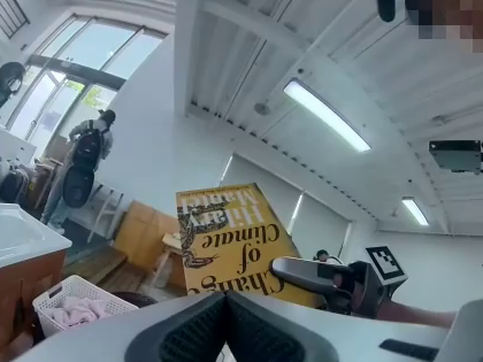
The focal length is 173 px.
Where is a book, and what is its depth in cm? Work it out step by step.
Position in the image: (229, 252)
Edges: (179, 251), (294, 244)
Size in the image = √((294 − 179)² + (251 − 244)²) = 115 px
True size ≈ 17.1 cm
Depth = focal length × true size ÷ size in the image = 173 × 17.1 ÷ 115 = 25.7 cm
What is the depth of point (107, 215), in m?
2.359
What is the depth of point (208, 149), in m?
3.087
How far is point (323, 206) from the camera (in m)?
3.829
